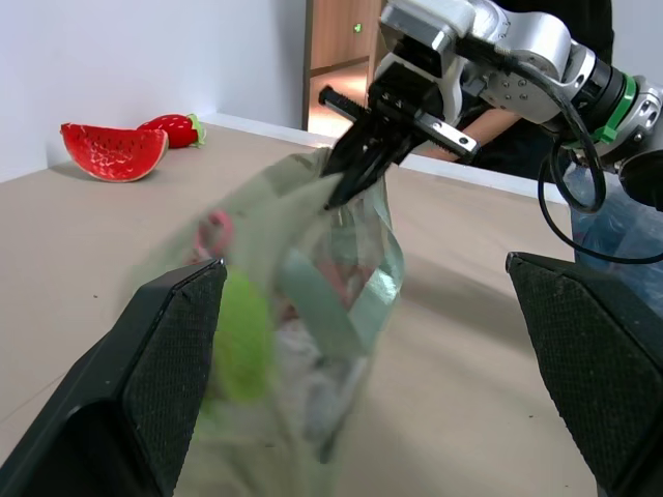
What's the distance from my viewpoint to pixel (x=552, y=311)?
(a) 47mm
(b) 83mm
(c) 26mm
b
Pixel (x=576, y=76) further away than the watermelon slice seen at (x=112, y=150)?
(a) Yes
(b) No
b
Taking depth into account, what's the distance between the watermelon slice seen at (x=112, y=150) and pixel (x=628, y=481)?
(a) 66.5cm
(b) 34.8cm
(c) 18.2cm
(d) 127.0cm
a
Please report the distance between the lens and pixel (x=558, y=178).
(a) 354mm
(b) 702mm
a
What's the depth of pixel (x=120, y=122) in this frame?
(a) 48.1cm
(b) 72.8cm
b
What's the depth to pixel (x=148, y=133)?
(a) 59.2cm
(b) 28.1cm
a
